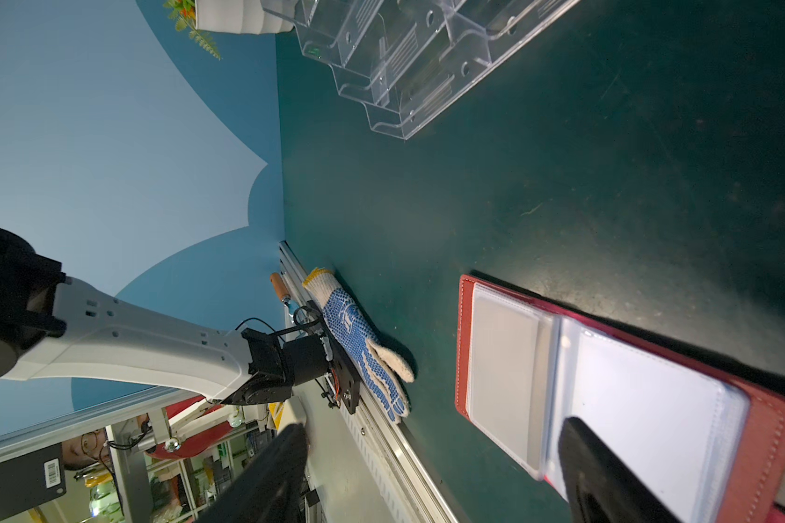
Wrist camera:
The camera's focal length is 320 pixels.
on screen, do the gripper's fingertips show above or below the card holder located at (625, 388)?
The gripper's fingertips appear below the card holder located at (625, 388) in the photo.

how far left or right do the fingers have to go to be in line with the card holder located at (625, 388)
For the card holder located at (625, 388): 3.4 inches right.

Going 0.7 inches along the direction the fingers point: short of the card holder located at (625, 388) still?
yes

